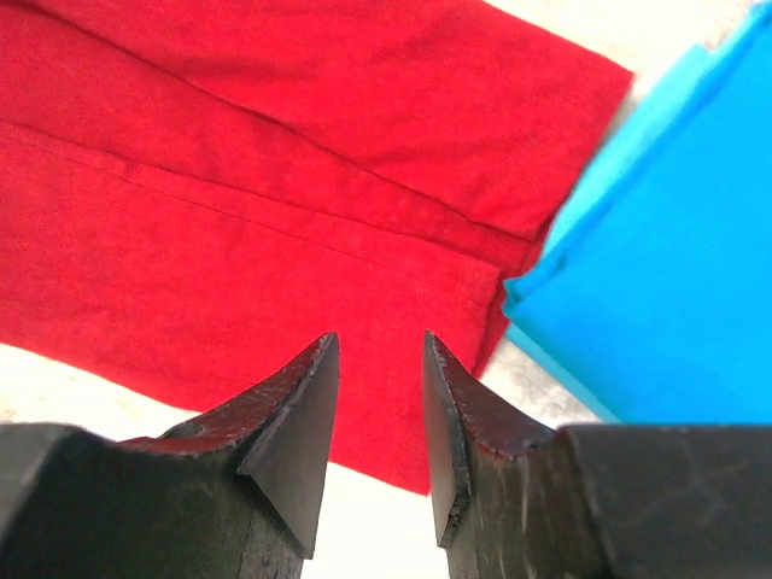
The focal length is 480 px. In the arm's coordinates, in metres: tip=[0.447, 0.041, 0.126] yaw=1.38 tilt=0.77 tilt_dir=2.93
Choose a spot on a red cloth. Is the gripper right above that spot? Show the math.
Red cloth: at (443, 123)
Going straight down, the gripper lands at: (384, 299)
Offset right in the picture ≈ 0.031 m
Offset up in the picture ≈ 0.092 m
Picture right, in the arm's axes = (cos(yaw), sin(yaw)) = (cos(1.38), sin(1.38)) = (0.190, 0.982)
Picture up, in the arm's axes = (-sin(yaw), cos(yaw)) = (-0.982, 0.190)
Move = offset right × picture right + offset up × picture up = 0.031 × (0.190, 0.982) + 0.092 × (-0.982, 0.190) = (-0.084, 0.048) m
New position = tip + move = (0.447, 0.041) + (-0.084, 0.048) = (0.363, 0.089) m
Length of the move = √((-0.084)² + 0.048²) = 0.097 m
Lined up (within 0.02 m)? 0.097 ≥ 0.02, so no
